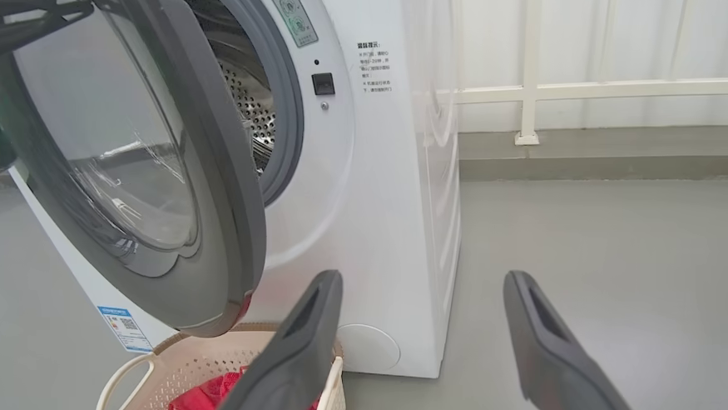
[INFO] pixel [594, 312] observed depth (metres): 0.712
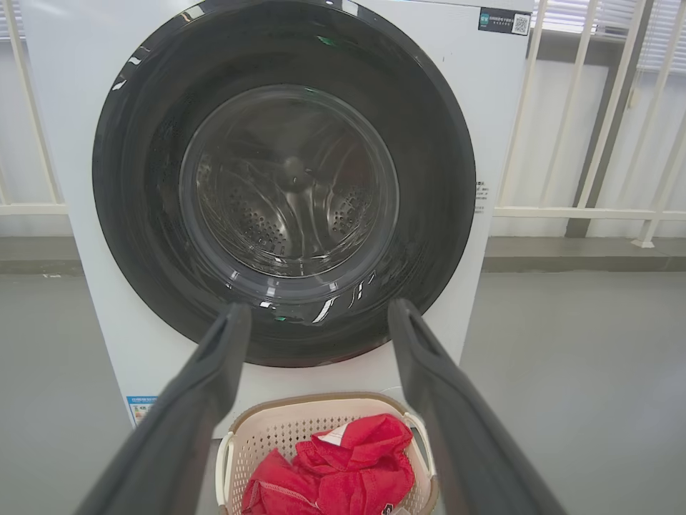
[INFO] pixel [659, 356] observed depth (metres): 0.976
